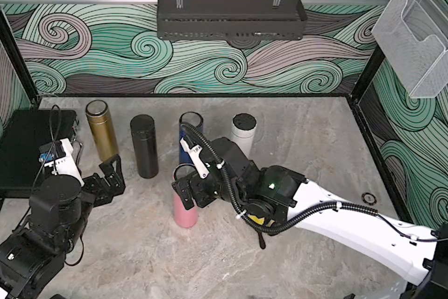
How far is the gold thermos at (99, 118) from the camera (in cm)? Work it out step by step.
Edge pixels: (93, 100), (105, 136)
Physical size ≈ 10.9 cm
Size in pixels = sqrt((105 - 93)^2 + (136 - 100)^2) = 38 px
Focal length ≈ 340 px
Depth = focal length * physical size / size in pixels = 340 * 10.9 / 38 = 97.5 cm
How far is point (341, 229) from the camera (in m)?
0.47
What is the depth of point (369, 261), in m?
0.86
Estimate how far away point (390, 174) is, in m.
1.08
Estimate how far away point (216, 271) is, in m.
0.84
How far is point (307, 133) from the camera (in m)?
1.13
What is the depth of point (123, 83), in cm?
123.6
